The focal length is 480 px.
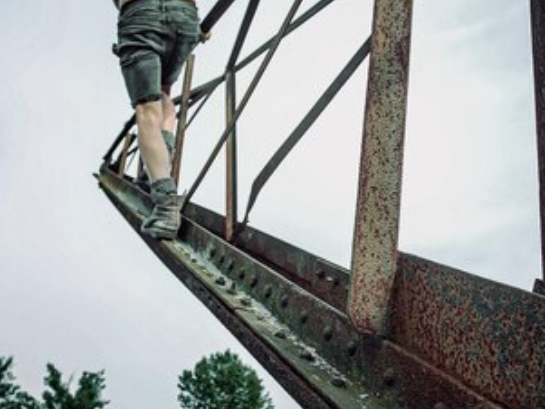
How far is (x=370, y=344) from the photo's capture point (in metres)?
1.18

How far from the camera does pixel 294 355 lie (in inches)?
53.1

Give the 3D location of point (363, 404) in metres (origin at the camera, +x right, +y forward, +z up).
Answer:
(0.20, 1.08, -0.45)

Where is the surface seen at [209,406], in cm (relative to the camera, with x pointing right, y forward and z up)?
(-481, 3704, -1525)

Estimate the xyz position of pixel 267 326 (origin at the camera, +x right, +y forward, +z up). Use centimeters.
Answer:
(-2, 162, -41)

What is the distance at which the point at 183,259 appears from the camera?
255 centimetres

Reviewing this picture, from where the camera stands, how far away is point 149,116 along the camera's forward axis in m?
3.06

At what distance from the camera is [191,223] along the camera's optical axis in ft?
9.91

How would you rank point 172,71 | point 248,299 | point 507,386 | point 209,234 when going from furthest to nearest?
point 172,71 > point 209,234 > point 248,299 > point 507,386

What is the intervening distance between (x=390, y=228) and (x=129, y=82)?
2.44 m

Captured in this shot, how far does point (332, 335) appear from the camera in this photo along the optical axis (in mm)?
1365

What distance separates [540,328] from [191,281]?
70.0 inches

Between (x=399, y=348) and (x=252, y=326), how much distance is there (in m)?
0.59

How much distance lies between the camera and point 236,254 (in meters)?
2.25

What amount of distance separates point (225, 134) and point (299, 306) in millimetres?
1417

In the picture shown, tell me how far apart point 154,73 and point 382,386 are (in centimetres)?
252

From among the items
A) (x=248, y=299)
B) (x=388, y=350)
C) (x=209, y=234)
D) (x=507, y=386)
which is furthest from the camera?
(x=209, y=234)

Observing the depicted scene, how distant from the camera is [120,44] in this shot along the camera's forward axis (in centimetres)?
304

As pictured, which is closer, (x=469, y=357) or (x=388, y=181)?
(x=469, y=357)

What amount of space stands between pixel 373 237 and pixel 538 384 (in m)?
0.47

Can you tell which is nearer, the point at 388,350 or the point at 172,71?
the point at 388,350

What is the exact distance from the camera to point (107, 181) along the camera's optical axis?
17.9 ft
